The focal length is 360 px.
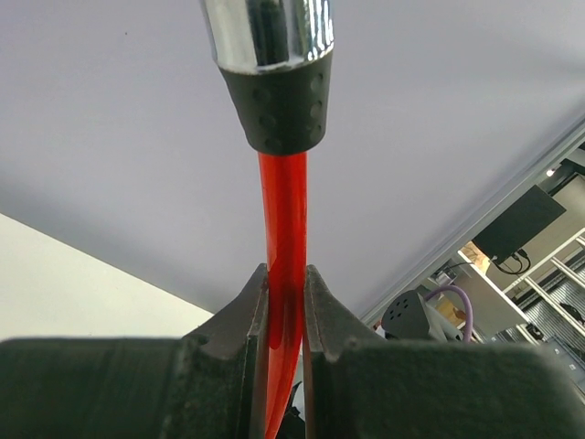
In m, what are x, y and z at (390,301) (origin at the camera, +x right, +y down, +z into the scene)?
(0.232, 0.186, 0.859)

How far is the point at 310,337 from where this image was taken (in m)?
0.075

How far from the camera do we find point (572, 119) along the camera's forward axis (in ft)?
2.285

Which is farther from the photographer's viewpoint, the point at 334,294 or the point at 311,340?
the point at 334,294

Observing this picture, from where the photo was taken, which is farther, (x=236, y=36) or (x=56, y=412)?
(x=236, y=36)

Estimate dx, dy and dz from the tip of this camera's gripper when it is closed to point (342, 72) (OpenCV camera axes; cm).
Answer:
(8.3, -27.2, 44.2)

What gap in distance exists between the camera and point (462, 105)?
649 millimetres

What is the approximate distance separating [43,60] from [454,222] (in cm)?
83.1

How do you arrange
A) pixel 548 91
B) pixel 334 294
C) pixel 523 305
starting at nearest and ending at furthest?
pixel 548 91 → pixel 334 294 → pixel 523 305

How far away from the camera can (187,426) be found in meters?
0.040

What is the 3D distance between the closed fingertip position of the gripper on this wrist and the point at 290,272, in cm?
4.1

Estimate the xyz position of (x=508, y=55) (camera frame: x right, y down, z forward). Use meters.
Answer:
(0.372, -0.294, 0.611)

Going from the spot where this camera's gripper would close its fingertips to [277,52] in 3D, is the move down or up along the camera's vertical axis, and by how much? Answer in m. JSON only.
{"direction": "up", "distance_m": 0.050}

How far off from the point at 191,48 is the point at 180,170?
21.7 cm

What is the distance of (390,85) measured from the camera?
0.611m

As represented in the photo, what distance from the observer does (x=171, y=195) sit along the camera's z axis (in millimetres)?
700

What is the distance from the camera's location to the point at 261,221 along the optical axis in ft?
2.493

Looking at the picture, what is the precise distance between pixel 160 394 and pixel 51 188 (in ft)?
2.531

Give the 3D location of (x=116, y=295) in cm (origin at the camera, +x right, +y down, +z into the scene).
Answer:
(-32.9, 13.2, 65.0)

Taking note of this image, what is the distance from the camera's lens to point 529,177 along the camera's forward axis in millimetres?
730

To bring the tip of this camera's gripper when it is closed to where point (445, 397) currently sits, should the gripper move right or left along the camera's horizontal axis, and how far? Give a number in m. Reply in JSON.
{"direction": "right", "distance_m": 0.017}

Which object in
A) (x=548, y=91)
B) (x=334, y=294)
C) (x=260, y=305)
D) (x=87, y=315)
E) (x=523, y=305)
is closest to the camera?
(x=260, y=305)

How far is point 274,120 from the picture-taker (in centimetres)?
7.5

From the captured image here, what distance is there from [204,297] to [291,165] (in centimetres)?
81.4

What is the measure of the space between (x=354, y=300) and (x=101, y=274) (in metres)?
0.561

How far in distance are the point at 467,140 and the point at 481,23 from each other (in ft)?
0.664
